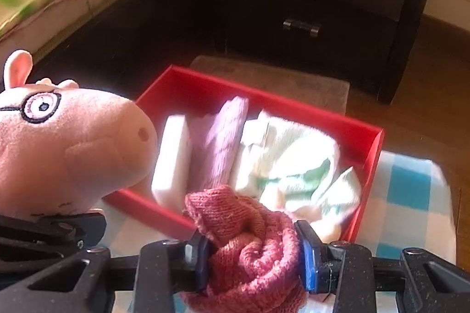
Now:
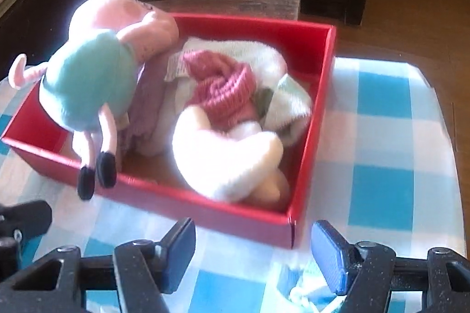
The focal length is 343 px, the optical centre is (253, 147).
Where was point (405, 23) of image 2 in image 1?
[430, 107]
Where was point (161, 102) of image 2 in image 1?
[234, 168]
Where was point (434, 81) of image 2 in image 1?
[447, 166]
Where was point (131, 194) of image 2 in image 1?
hidden
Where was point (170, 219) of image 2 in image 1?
hidden
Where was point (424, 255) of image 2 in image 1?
out of view
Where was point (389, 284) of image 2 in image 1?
on the gripper
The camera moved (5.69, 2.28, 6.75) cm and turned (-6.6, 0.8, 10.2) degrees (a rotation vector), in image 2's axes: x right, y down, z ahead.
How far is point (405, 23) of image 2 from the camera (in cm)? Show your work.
Same point in image 1: (430, 107)
Lens distortion: too large to triangulate
Estimated depth ≈ 77.2 cm
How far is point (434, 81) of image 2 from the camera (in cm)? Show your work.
Same point in image 1: (447, 166)
Lens distortion: too large to triangulate
Estimated depth ≈ 67.0 cm
